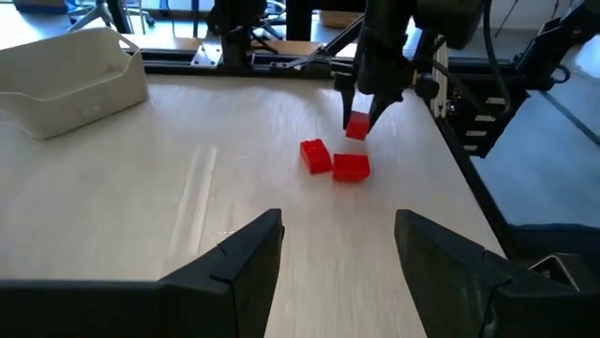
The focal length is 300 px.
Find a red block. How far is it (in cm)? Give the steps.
Location: (313, 150)
Endpoints: (308, 141), (324, 172)
Span in the image = √((324 - 308)² + (172 - 141)²) = 35 px
Real span ≈ 5.0 cm
Depth = focal length × real span / span in the image = 300 × 5.0 / 35 = 42.9 cm
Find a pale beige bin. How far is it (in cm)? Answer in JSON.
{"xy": [73, 80], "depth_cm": 51.4}
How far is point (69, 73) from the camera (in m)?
0.505
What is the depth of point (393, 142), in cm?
47.5
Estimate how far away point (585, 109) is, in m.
2.161
